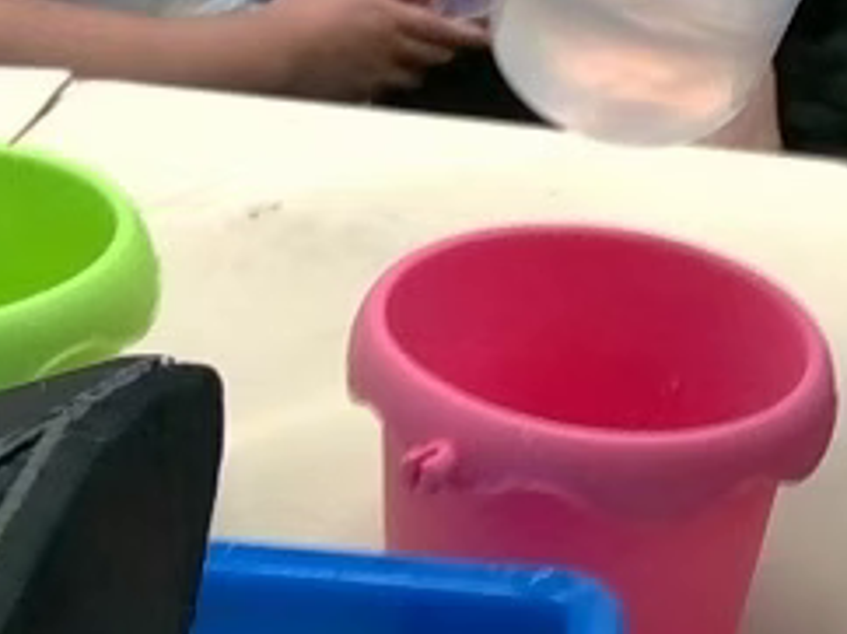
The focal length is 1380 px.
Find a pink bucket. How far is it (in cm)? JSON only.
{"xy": [575, 439], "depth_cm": 29.5}
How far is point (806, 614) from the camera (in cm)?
40.3
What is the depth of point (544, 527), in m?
0.305
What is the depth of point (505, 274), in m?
0.381
